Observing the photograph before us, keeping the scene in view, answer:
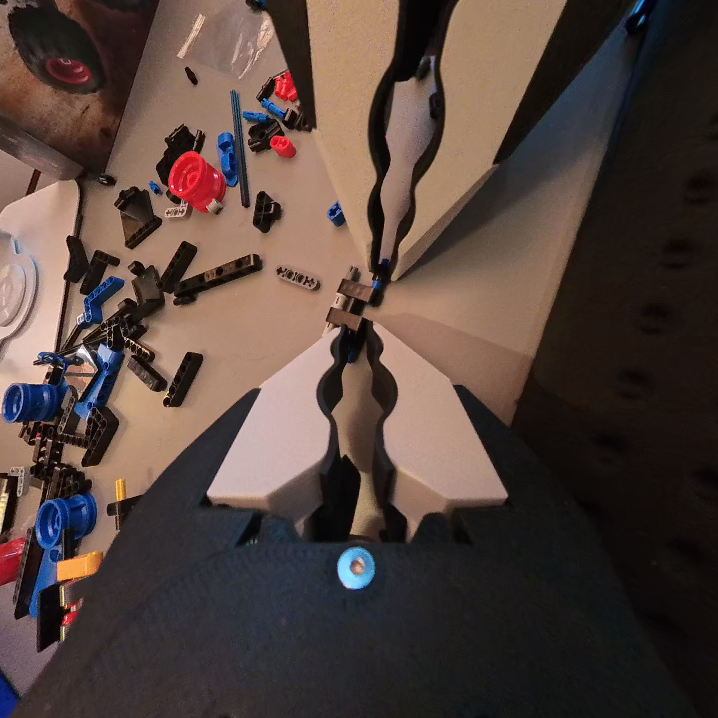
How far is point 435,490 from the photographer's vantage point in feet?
0.212

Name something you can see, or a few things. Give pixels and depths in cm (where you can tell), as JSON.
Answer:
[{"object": "grey thin beam", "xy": [297, 278], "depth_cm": 17.2}, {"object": "clear bag", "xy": [233, 42]}, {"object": "red wheel hub", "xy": [196, 180], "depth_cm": 19.3}, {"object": "box", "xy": [58, 58], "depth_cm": 23.0}, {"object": "long black beam", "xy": [218, 273], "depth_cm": 19.3}, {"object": "pale table", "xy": [241, 334], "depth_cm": 18.8}]

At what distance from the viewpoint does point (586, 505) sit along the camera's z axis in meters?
0.096

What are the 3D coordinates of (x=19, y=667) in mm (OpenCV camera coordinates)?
(-254, 230, 225)

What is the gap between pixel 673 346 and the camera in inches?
3.65

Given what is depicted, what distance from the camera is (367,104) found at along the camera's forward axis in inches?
3.60

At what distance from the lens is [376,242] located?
0.424ft

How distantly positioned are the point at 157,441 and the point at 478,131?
23.9cm

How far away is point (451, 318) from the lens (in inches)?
5.51

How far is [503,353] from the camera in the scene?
0.425ft

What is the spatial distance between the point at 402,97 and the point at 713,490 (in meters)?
0.212

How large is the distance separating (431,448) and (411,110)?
179 millimetres

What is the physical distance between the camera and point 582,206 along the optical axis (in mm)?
125

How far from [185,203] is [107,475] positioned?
0.205 m

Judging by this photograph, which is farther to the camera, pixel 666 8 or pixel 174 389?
pixel 174 389

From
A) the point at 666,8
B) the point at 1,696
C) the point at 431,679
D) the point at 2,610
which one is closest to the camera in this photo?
the point at 431,679

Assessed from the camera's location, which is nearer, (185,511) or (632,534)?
(185,511)

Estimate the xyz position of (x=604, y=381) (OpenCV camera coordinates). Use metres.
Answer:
(0.080, 0.007, 0.099)
